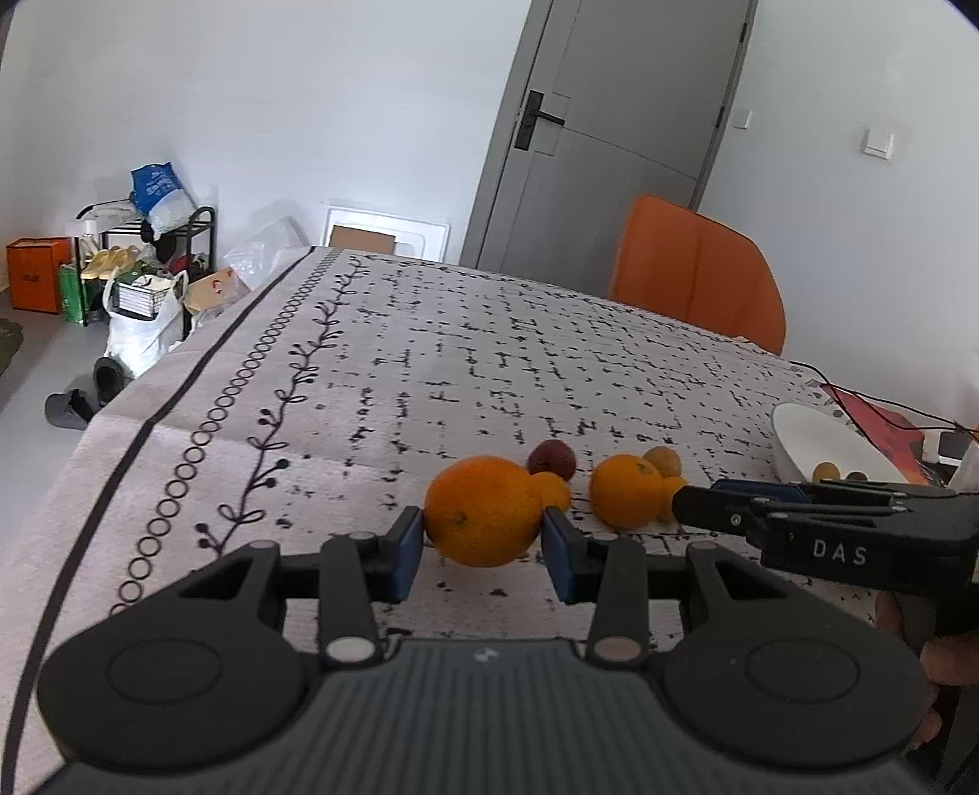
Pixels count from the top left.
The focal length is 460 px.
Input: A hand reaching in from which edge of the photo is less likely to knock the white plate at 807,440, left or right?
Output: left
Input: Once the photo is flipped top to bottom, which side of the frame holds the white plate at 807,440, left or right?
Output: right
